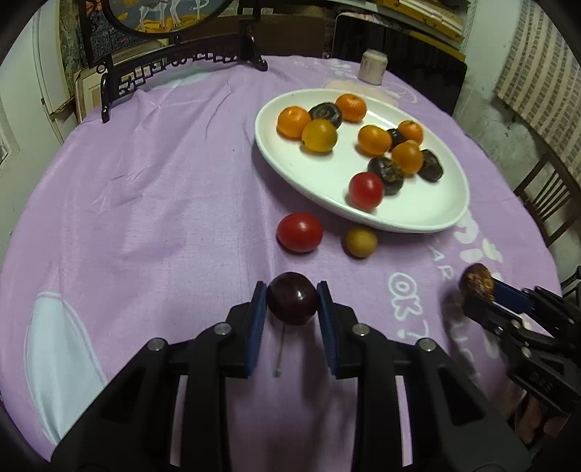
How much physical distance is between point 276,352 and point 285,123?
21.4 cm

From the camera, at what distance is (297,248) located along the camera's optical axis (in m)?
0.156

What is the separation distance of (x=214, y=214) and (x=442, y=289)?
0.686 feet

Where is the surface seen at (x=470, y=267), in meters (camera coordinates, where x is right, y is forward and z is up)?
(0.141, 0.131, -0.029)

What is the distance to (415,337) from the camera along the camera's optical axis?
0.446ft

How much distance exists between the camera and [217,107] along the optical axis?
281mm

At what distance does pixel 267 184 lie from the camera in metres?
0.202

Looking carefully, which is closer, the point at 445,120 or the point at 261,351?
the point at 261,351

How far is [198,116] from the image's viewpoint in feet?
0.867

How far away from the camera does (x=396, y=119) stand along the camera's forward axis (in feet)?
0.924

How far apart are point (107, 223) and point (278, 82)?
393mm

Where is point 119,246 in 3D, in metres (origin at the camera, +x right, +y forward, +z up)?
(-0.145, 0.148, -0.013)

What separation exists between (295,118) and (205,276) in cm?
18.1

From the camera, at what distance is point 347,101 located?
260mm

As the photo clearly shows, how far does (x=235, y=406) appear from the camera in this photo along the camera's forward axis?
0.330 ft

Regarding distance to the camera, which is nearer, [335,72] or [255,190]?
[255,190]

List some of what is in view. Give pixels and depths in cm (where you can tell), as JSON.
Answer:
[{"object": "purple tablecloth", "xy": [162, 182], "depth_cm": 19.0}, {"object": "wooden chair", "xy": [552, 195]}, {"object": "red tomato", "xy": [300, 232], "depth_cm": 15.3}, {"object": "small tan fruit", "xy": [361, 241], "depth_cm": 15.9}, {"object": "dark red plum", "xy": [293, 301], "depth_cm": 10.7}]

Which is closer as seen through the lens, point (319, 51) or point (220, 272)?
point (220, 272)
